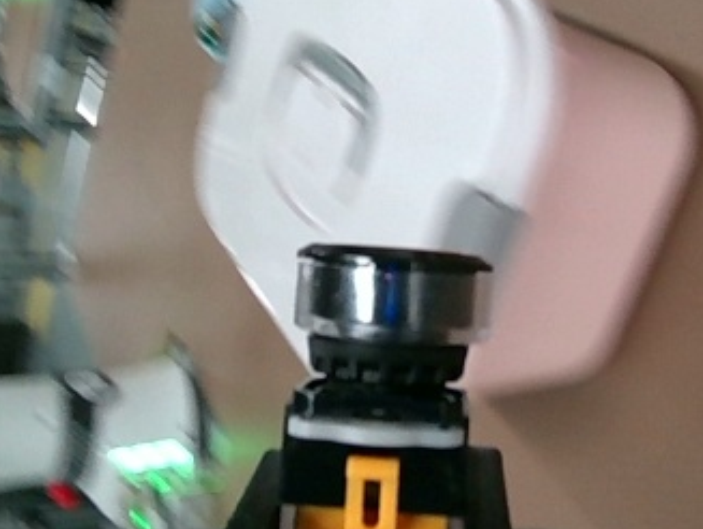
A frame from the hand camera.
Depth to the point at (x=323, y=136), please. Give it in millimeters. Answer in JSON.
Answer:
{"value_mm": 465}
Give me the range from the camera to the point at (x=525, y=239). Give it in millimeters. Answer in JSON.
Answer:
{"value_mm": 370}
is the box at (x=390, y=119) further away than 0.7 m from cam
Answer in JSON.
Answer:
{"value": false}
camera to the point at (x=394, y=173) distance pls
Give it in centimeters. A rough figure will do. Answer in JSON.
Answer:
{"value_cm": 40}
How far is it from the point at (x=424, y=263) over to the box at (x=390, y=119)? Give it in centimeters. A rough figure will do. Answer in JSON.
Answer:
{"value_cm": 28}
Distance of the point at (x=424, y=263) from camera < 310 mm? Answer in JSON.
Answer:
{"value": true}
